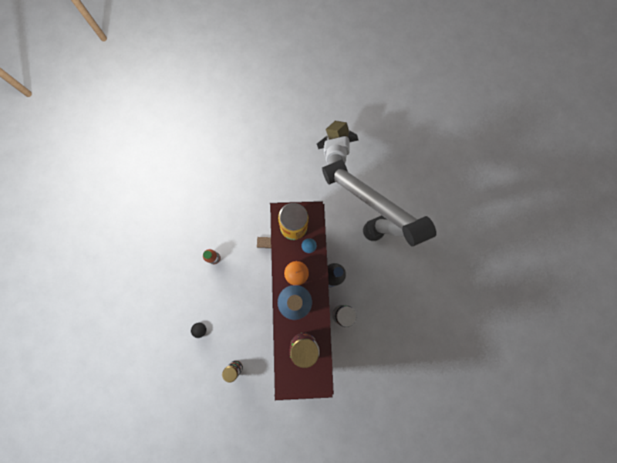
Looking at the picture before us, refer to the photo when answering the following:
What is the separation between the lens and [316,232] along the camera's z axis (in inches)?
42.26

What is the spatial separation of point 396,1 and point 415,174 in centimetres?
79.6

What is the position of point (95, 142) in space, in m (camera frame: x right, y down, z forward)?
(-0.855, -0.357, 1.540)

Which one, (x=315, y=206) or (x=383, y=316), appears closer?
(x=315, y=206)

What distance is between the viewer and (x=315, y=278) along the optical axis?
1051mm

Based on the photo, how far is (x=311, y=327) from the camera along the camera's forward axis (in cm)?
102.8

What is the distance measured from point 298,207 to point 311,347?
0.334 meters

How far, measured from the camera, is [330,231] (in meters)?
1.507

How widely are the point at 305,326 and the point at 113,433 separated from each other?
882 mm

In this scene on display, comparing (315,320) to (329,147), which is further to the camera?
(329,147)

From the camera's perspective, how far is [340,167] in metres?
1.235

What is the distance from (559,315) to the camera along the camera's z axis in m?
1.478

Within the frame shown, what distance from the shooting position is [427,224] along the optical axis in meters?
1.028

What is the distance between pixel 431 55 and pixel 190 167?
3.706 feet

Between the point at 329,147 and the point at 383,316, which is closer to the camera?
the point at 329,147

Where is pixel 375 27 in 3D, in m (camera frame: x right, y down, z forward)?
(0.293, -0.887, 1.670)

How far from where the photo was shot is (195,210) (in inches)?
59.25
